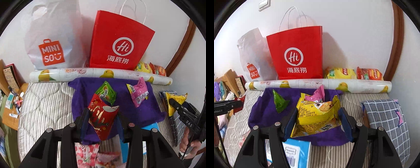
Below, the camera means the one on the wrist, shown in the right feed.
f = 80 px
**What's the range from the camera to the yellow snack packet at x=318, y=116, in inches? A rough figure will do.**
3

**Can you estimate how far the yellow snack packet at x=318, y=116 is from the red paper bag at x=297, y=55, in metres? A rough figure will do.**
0.27

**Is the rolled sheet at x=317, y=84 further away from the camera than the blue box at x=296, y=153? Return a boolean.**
True

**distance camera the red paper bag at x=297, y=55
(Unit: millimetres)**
287

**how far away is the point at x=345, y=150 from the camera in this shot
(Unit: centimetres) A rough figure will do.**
17

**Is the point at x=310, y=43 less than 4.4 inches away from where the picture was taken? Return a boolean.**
False

